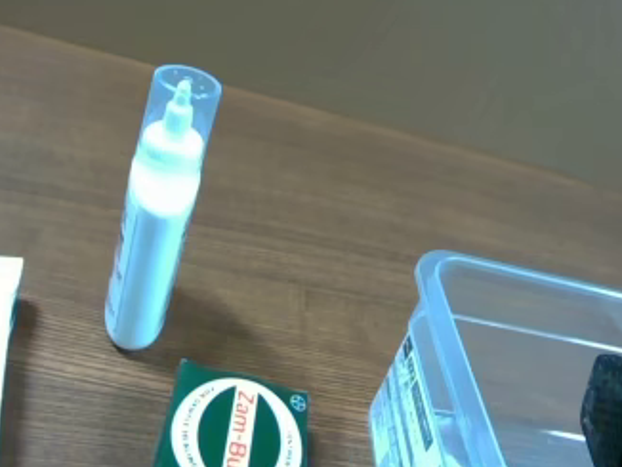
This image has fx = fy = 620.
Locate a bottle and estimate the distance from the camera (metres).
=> x=155, y=212, 0.262 m
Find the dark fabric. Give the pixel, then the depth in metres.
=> I'd need a view that shows the dark fabric, and this one doesn't.
